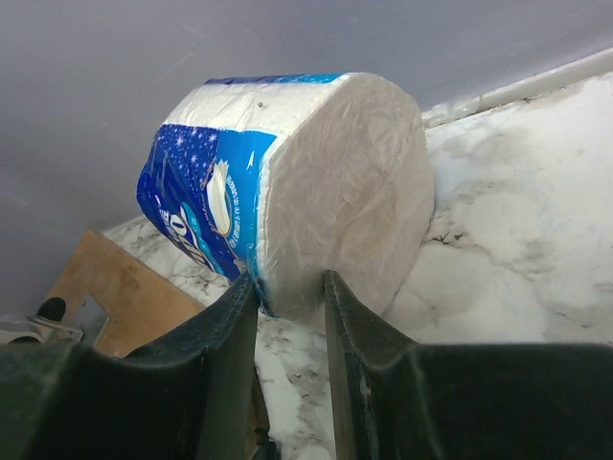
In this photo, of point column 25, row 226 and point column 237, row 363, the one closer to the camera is point column 237, row 363.
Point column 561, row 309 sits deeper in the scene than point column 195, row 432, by 78 millimeters.
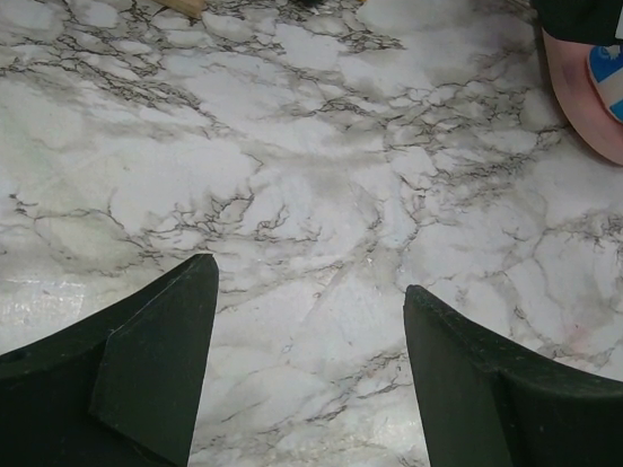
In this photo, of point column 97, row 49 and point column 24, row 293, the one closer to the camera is point column 24, row 293.
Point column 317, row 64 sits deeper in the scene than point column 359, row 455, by 77 millimeters.
